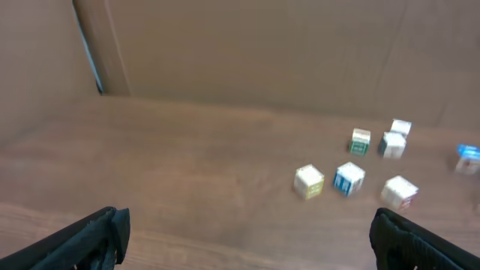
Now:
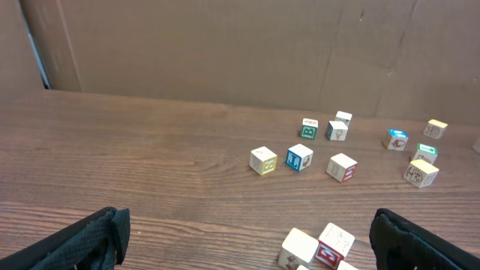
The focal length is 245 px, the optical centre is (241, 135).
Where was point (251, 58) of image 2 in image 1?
[297, 63]
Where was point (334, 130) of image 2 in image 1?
[389, 146]
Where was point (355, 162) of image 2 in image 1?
[415, 188]
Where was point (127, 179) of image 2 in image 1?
[172, 197]
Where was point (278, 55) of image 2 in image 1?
[327, 59]
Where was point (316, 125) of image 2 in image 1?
[368, 138]
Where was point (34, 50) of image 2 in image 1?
[89, 57]
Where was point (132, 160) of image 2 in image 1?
[176, 175]
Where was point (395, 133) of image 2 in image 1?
[467, 152]
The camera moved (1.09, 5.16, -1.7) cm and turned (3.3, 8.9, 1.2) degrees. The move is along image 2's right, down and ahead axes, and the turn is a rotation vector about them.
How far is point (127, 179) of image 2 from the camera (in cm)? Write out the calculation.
Same point in image 1: (172, 197)
Lens distortion: small
Corrected for the turn = (172, 197) rotated by (-3.3, -8.9, -1.2) degrees = (129, 218)
Shift in y = 218 - 179 = 39 px
Pixels from centre = 218 - 135 = 83 px
Depth = (focal length * move down - pixels from centre * move ahead) / shift = (245 * 5.16 - 83 * (-1.7)) / 39 = (1264.2 - (-141.1)) / 39 = 1405.3 / 39 = 36.0 cm
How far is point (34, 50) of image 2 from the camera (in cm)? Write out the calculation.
Same point in image 1: (89, 57)
Lens distortion: small
Corrected for the turn = (89, 57) rotated by (-3.3, -8.9, -1.2) degrees = (32, 68)
Shift in y = 68 - 50 = 18 px
Pixels from centre = 68 - 135 = -67 px
Depth = (focal length * move down - pixels from centre * move ahead) / shift = (245 * 5.16 - (-67) * (-1.7)) / 18 = (1264.2 - 113.9) / 18 = 1150.3 / 18 = 63.9 cm
